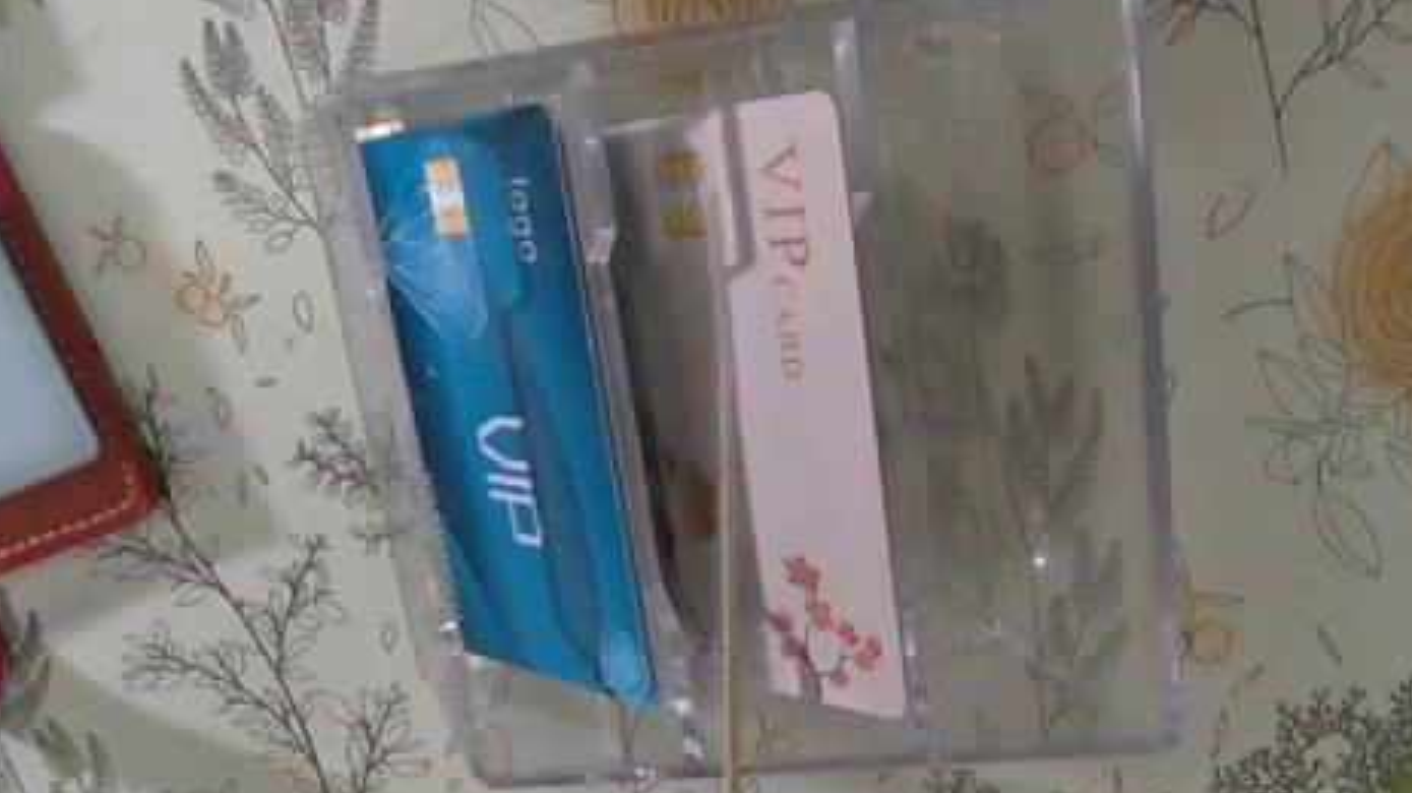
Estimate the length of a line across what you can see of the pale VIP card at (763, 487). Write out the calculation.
True span ~ 8.4 cm
Opposite edges: (721, 111), (786, 693)
Span in the image = sqrt((786 - 721)**2 + (693 - 111)**2) = 586 px
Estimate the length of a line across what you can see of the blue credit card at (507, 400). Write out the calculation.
True span ~ 8.7 cm
Opposite edges: (456, 122), (559, 679)
Span in the image = sqrt((559 - 456)**2 + (679 - 122)**2) = 566 px
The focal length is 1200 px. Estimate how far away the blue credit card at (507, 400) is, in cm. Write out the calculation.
Depth = focal length * true span / span in the image = 1200 * 8.7 / 566 = 18.4 cm
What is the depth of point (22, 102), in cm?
19.7
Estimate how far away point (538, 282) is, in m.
0.166
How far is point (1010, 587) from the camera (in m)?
0.216
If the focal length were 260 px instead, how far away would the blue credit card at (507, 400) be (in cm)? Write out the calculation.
Depth = focal length * true span / span in the image = 260 * 8.7 / 566 = 4.0 cm
